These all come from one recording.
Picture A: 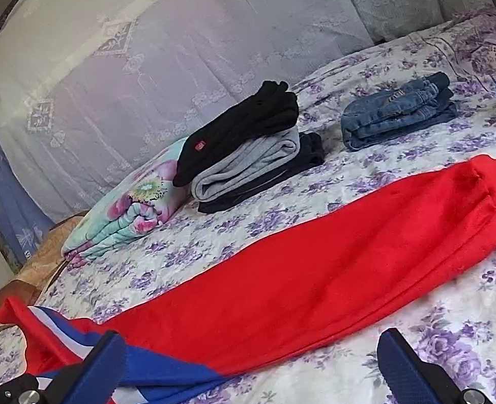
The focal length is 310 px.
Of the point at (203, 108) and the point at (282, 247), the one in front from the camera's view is the point at (282, 247).
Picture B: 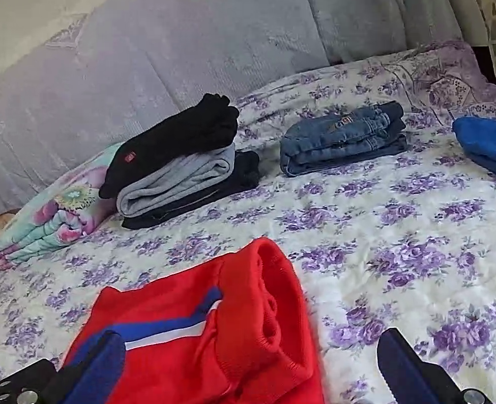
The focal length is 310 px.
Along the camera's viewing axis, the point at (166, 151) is 54.5 cm out.
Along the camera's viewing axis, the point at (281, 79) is 82.9 cm out.
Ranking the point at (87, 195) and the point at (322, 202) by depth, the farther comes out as the point at (87, 195).
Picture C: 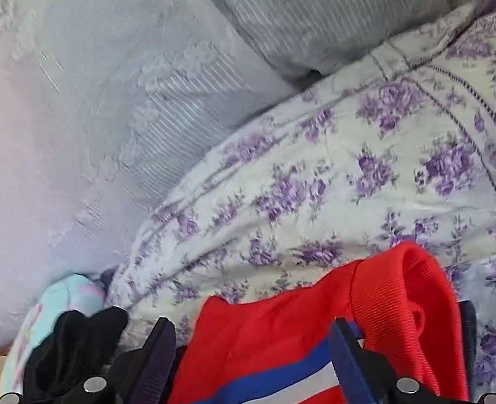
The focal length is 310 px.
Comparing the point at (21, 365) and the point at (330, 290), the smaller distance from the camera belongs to the point at (330, 290).
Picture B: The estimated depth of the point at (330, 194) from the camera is 43.4 cm.
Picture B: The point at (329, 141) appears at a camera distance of 52.0 cm.
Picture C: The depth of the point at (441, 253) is 23.9 cm.
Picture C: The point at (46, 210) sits 55.6 cm from the camera.
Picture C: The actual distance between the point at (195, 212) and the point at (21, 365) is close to 55.6 cm.
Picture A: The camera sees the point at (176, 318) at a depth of 29.6 cm.
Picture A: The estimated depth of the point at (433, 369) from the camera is 7.1 cm.
